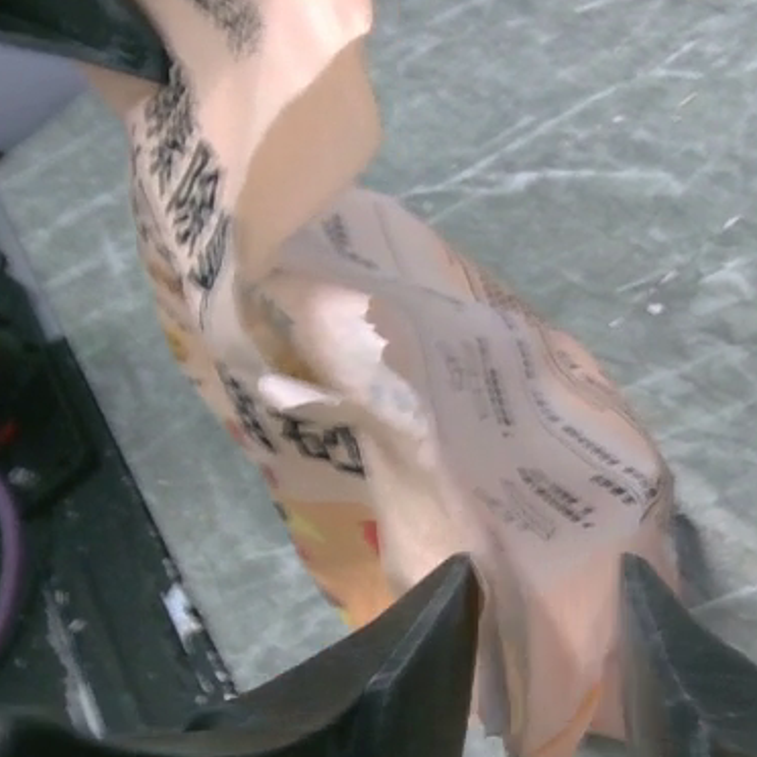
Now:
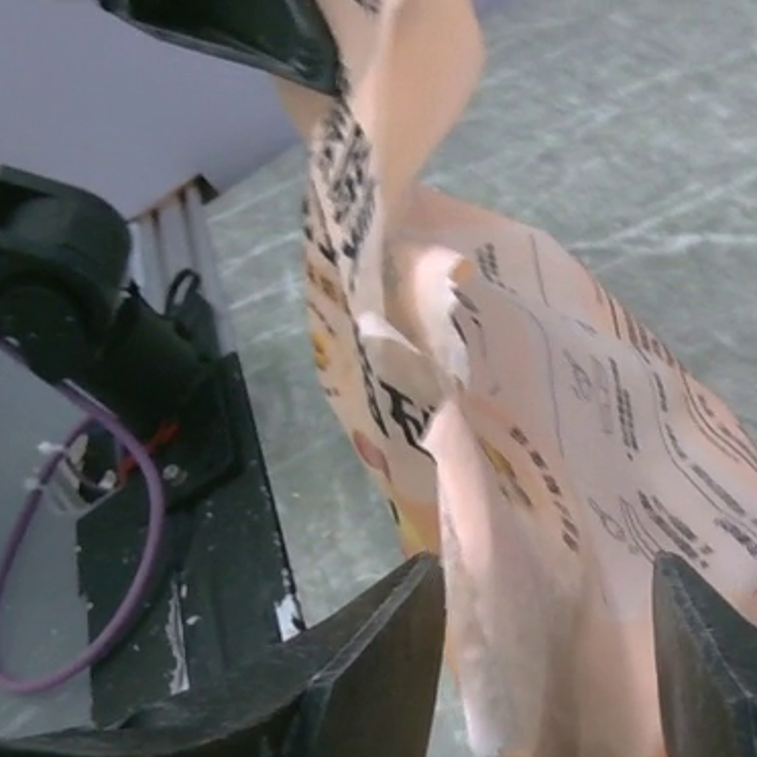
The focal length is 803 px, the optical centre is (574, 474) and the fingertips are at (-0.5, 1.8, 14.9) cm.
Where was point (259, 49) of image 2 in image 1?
[65, 35]
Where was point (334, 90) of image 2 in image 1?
[162, 78]
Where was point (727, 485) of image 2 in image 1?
[597, 438]
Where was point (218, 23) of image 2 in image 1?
[10, 5]
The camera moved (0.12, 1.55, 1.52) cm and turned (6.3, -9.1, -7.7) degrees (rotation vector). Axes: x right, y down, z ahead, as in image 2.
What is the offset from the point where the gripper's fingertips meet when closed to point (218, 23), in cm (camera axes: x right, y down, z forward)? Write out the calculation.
Match in image 1: (10, 5)
Lens distortion: small
With the camera's turn undone = (10, 5) rotated by (-6.3, 9.1, 7.7) degrees = (258, 96)
Disparity in y = 96 − 23 = 73 px
Pixels from centre = 96 − 474 = -378 px
Depth = (focal length × move down − pixels from centre × move ahead) / disparity = (803 × 1.55 − (-378) × 1.52) / 73 = (1244.65 − (-574.56)) / 73 = 1819.21 / 73 = 24.9 cm
Right of the camera ≈ -11.2 cm
Down from the camera ≈ -14.2 cm
From the fingertips = (right, down, depth) − fingertips = (-11.2, -14.2, 24.9) − (-0.5, 1.8, 14.9) = (-10.7, -16.0, 10.0) cm
Would the fingertips close on that exact spot? no
